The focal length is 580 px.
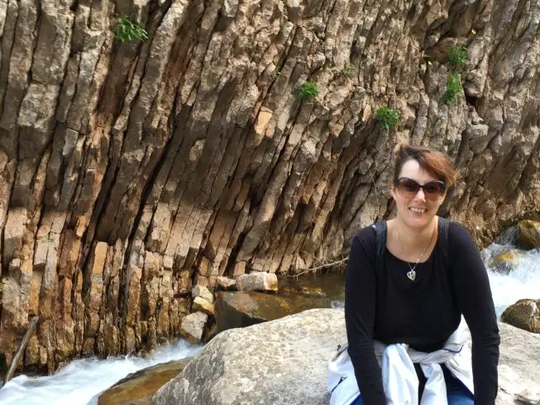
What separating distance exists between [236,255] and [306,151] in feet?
7.65

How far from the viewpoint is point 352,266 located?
312 centimetres

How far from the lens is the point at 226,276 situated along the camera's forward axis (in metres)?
10.8

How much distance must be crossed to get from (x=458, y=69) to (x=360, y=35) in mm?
3124

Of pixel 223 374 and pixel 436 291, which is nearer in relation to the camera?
pixel 436 291

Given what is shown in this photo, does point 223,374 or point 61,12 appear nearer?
point 223,374

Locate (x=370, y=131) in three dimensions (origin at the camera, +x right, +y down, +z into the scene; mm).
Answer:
(2065, -1457, 11848)

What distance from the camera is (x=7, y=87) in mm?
8159

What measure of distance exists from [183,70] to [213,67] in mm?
483

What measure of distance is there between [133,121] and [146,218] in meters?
1.61

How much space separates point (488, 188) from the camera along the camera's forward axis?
14421 millimetres

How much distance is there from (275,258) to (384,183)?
2786mm

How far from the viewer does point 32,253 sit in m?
8.82

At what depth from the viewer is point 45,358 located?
8857mm

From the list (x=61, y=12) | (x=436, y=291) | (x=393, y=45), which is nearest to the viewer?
(x=436, y=291)

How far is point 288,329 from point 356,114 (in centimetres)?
733

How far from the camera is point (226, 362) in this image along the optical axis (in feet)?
13.6

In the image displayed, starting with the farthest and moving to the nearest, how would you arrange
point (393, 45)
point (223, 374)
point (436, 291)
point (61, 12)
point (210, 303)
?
point (393, 45) → point (210, 303) → point (61, 12) → point (223, 374) → point (436, 291)

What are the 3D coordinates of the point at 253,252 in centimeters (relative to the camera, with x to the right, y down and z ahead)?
(-29, 93, 1101)

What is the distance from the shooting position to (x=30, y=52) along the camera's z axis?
8120mm

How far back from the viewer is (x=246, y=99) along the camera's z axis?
9.76 m

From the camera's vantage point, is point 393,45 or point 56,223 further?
point 393,45

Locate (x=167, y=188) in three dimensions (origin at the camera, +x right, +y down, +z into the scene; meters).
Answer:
(-1.68, -0.23, 9.85)
